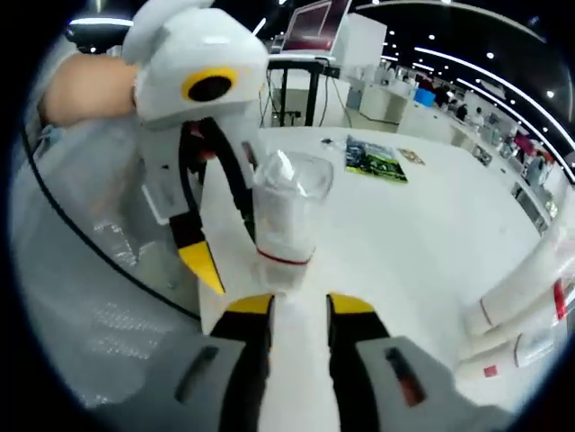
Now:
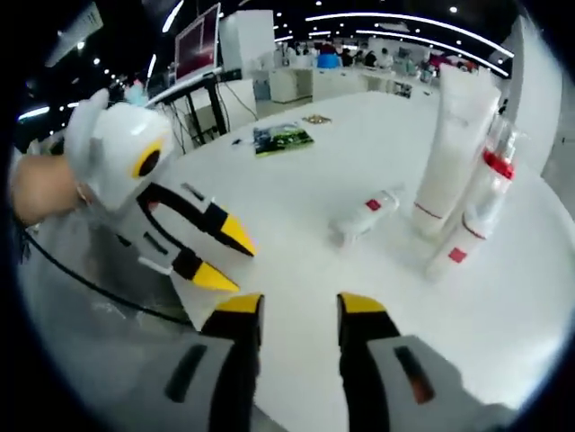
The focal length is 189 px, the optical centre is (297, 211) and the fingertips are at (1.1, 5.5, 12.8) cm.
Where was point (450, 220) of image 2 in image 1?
[498, 333]
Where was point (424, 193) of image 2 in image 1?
[492, 295]
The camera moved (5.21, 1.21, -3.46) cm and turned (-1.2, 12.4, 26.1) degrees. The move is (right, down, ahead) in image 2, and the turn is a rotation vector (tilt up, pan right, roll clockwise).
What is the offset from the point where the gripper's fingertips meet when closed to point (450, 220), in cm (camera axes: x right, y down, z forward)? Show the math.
Same point in image 1: (498, 333)
Lens distortion: too large to triangulate
Estimated depth ≈ 15.7 cm
Right of the camera ≈ 16.9 cm
Down from the camera ≈ 1.1 cm
From the fingertips = (right, down, depth) - fingertips = (16.9, 1.1, 15.7) - (1.1, 5.5, 12.8) = (15.8, -4.4, 2.9) cm
Would the fingertips close on that exact spot? no
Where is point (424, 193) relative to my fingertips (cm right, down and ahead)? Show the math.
Same point in image 1: (492, 295)
Lens distortion: too large to triangulate
Estimated depth ≈ 17.2 cm
Right of the camera ≈ 13.9 cm
Down from the camera ≈ -1.9 cm
From the fingertips = (right, down, depth) - fingertips = (13.9, -1.9, 17.2) - (1.1, 5.5, 12.8) = (12.8, -7.4, 4.4) cm
Would the fingertips close on that exact spot? no
